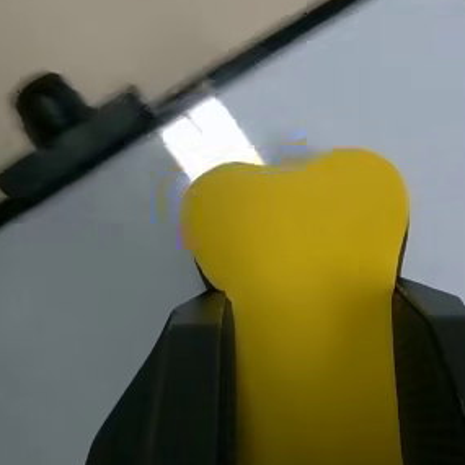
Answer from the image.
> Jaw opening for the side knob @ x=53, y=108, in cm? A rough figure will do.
1 centimetre
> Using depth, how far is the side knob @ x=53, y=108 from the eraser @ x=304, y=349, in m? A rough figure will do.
0.07 metres
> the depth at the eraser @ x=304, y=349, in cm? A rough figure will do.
9 centimetres
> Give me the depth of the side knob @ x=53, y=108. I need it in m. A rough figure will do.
0.12 metres
